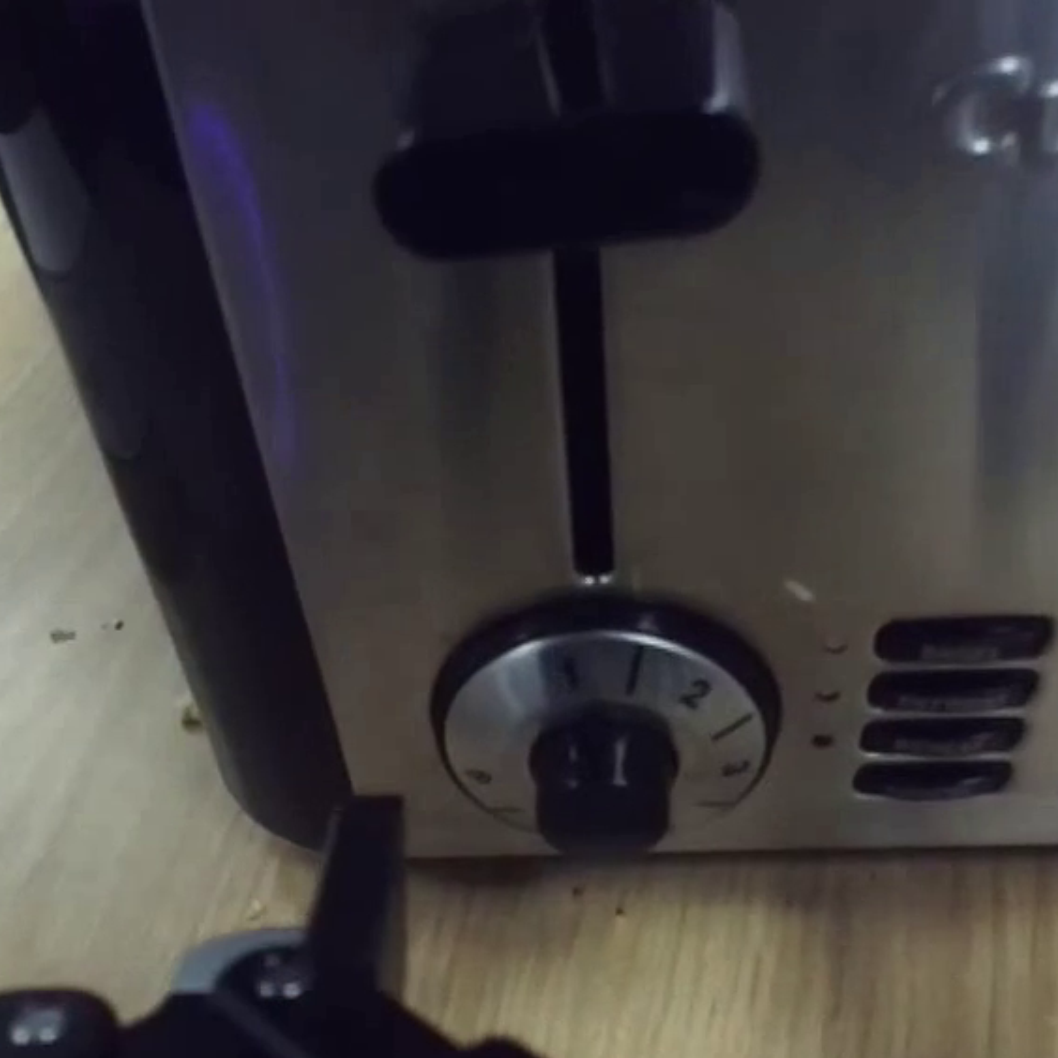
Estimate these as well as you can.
the silvery numbered dial at 601,706 real width	4.8cm.
distance between the toaster at 852,424 and the silvery numbered dial at 601,706	5.1cm.
